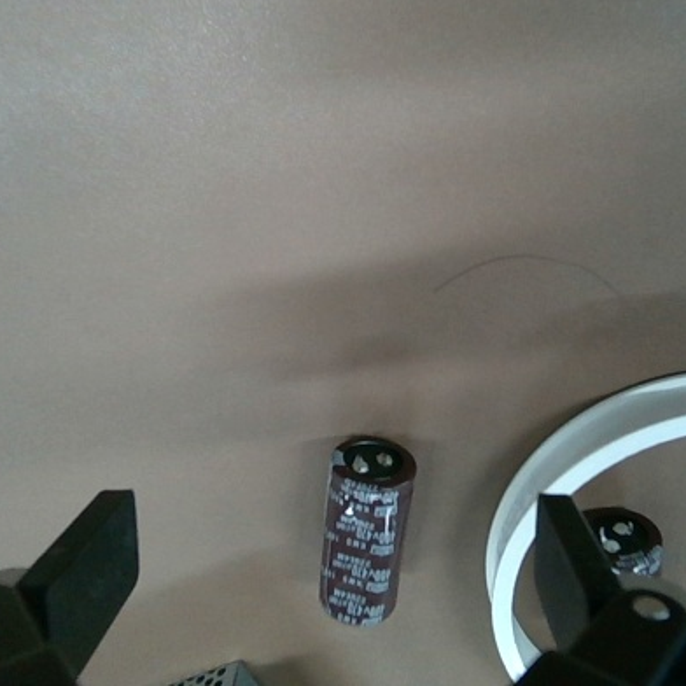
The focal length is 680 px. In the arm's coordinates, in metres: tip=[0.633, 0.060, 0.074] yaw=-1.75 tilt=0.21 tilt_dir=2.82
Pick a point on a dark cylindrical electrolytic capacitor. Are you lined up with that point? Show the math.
Dark cylindrical electrolytic capacitor: pixel (370, 468)
Where the gripper would land: (355, 384)
Offset right in the picture: about 0.006 m
Offset up in the picture: about -0.023 m
Picture right, in the arm's axes = (cos(yaw), sin(yaw)) = (cos(-1.75), sin(-1.75)) = (-0.178, -0.984)
Picture up, in the arm's axes = (-sin(yaw), cos(yaw)) = (0.984, -0.178)
Move = offset right * picture right + offset up * picture up = 0.006 * (-0.178, -0.984) + (-0.023) * (0.984, -0.178) = (-0.024, -0.002) m
Target = tip + move = (0.633, 0.060) + (-0.024, -0.002) = (0.609, 0.058) m
Length of the move = sqrt((-0.024)^2 + (-0.002)^2) = 0.024 m
Lined up (within 0.02 m)? 0.024 >= 0.02, so no
